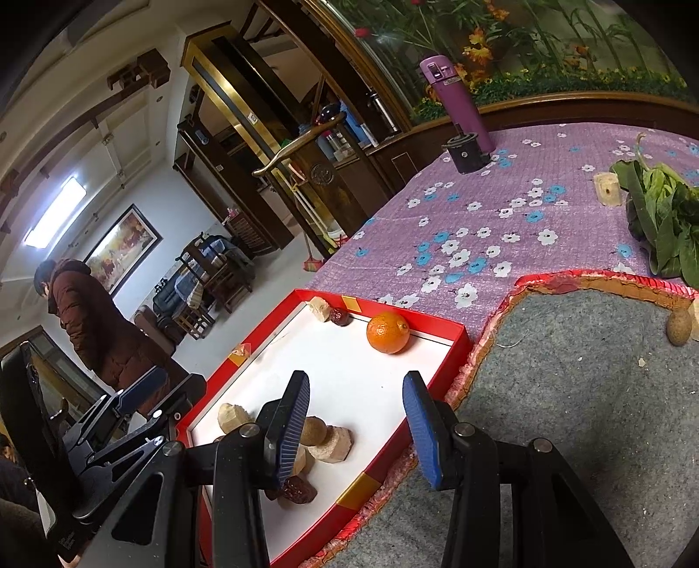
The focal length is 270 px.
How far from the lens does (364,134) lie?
1.46m

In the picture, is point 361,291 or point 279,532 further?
point 361,291

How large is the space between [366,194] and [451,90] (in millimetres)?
887

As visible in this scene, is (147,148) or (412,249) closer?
(412,249)

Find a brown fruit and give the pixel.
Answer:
(679, 327)

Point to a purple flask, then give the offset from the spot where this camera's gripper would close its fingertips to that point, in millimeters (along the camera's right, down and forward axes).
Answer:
[455,100], offset (197, -440, 242)

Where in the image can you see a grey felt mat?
(590, 393)

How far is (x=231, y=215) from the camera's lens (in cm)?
400.7

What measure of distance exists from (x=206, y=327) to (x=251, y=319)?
1.28 m

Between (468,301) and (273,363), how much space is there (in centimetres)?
23.3

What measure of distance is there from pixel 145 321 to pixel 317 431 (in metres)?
4.70

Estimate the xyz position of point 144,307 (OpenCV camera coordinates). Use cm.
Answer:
(-358.1, -5.5, 365.6)

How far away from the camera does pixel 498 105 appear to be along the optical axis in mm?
796

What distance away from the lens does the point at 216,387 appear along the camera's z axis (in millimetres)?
324

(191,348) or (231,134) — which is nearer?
(191,348)

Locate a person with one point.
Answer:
(96,323)

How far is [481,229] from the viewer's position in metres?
0.28

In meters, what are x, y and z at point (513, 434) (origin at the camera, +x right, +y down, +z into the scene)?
(0.094, 0.071, 0.124)

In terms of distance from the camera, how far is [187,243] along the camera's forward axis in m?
4.37

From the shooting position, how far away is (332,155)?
1.57 metres

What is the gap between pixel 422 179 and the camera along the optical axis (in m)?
0.47

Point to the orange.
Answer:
[388,332]
